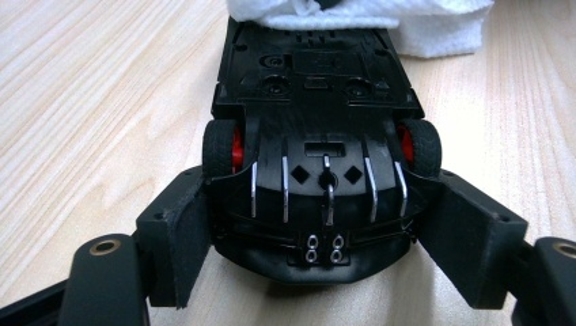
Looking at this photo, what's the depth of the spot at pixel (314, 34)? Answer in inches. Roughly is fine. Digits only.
4
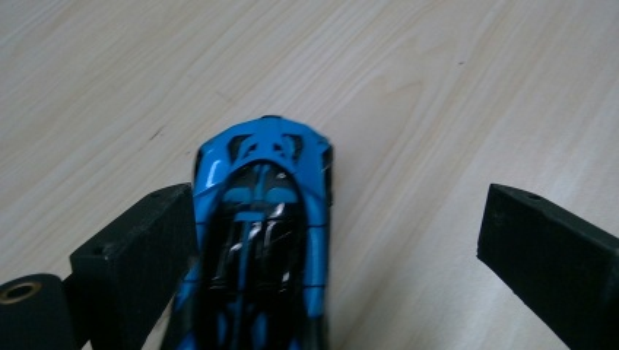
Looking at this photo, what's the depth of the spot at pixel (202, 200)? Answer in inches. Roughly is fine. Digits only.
6
